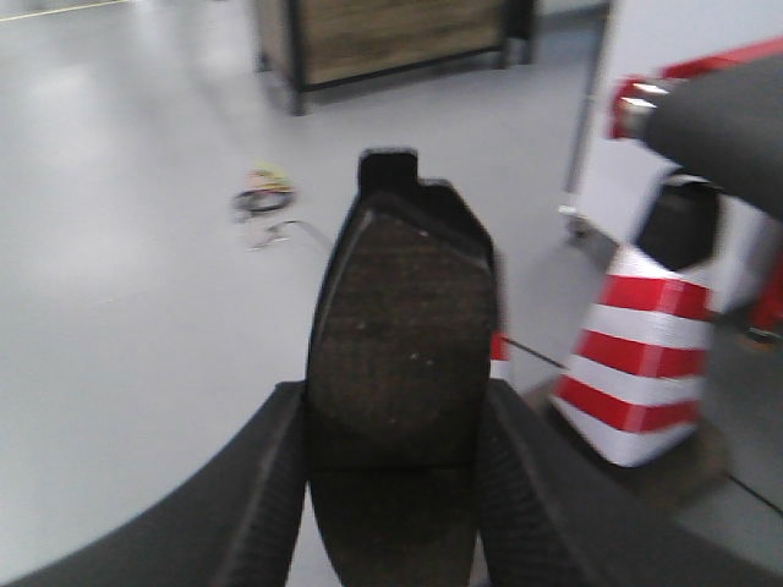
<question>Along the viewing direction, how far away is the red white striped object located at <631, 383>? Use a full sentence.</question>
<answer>In this image, the depth of the red white striped object located at <631, 383> is roughly 106.7 cm.</answer>
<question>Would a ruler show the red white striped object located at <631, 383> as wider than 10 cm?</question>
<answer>yes</answer>
